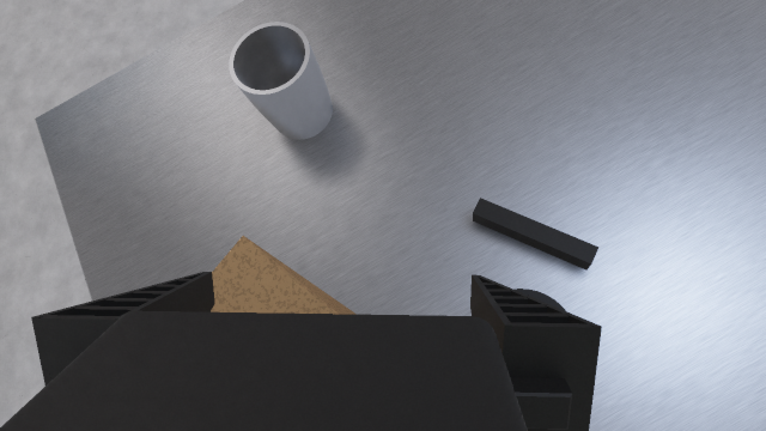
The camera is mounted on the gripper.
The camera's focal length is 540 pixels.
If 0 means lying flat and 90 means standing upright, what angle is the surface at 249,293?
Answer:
0 degrees
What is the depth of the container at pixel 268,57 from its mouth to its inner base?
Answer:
7.4 cm
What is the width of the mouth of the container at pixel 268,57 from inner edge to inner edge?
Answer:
5.6 cm
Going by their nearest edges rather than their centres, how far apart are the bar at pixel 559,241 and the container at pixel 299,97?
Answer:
14.8 cm
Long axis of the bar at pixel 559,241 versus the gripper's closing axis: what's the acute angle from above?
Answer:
27 degrees
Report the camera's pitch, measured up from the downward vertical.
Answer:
21 degrees
